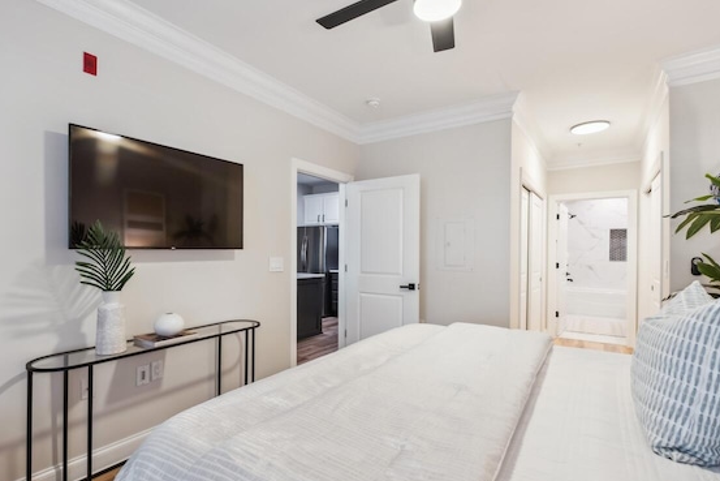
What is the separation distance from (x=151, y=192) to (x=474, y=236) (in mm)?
2706

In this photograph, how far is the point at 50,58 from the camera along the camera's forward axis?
1.78m

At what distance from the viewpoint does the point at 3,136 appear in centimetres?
162

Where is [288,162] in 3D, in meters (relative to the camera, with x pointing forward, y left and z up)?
(3.25, 0.63, 0.68)

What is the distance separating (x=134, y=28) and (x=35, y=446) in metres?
2.27

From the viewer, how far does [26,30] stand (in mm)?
1709

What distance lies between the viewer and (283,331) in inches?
126

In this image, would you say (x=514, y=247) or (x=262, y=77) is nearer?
(x=262, y=77)

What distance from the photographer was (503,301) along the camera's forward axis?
338 cm

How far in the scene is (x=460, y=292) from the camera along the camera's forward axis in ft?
11.8

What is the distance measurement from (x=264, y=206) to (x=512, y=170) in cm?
220

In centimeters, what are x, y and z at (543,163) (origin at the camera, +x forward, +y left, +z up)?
(511, -241, 101)

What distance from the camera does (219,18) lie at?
219cm

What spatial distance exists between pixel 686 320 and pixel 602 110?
313 centimetres

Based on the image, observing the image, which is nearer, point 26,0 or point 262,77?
point 26,0

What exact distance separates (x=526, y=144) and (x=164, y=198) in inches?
137

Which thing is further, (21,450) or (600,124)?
(600,124)

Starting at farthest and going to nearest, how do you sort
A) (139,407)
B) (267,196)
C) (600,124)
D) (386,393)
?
(600,124) → (267,196) → (139,407) → (386,393)

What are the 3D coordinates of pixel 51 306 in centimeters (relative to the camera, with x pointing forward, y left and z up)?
(175, 152, -33)

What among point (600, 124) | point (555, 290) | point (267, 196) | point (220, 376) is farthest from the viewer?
point (555, 290)

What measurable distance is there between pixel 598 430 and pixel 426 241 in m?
2.64

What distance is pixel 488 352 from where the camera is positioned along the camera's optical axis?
187 cm

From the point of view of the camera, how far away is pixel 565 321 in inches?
252
